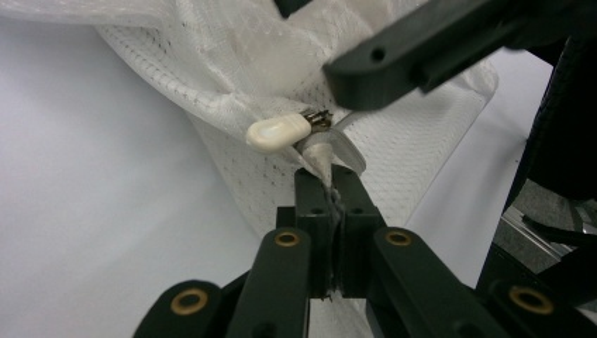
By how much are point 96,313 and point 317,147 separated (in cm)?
11.8

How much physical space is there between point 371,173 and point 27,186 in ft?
0.632

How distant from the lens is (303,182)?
0.317 feet

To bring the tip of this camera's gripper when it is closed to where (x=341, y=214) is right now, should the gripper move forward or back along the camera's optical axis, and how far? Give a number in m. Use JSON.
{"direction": "back", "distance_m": 0.029}

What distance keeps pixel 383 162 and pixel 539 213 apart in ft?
4.700

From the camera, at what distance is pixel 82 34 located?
0.209 m

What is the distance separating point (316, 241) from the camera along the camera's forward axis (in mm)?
80

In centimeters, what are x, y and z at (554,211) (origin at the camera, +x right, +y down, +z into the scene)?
(112.0, 18.7, 132.9)

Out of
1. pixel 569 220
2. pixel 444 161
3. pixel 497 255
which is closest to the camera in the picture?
pixel 444 161

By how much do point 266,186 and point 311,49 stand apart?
0.094 metres

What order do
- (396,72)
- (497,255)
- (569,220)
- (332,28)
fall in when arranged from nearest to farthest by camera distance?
(396,72) < (332,28) < (497,255) < (569,220)

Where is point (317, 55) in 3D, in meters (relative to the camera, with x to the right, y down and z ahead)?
(0.012, -0.070, 0.187)

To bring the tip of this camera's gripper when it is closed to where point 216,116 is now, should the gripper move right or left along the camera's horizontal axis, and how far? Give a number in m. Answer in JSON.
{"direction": "left", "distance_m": 0.041}

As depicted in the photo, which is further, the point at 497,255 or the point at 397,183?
the point at 497,255

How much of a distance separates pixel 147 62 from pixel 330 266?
0.417ft

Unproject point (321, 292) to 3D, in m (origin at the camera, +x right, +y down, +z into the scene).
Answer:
(0.006, 0.032, 0.081)

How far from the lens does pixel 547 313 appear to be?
0.169ft

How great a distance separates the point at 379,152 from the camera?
223 millimetres

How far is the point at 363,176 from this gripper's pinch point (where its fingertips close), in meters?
0.099

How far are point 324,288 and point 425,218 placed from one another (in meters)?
0.145

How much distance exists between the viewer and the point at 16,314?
0.399ft

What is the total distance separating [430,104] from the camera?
262 millimetres

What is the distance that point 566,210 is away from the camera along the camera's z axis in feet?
4.514

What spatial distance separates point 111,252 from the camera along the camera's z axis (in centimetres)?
14.3

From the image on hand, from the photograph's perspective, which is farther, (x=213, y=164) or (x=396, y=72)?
(x=213, y=164)

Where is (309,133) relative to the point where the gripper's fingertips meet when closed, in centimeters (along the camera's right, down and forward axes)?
(-0.6, -1.9, -1.7)

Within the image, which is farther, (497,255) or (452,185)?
(497,255)
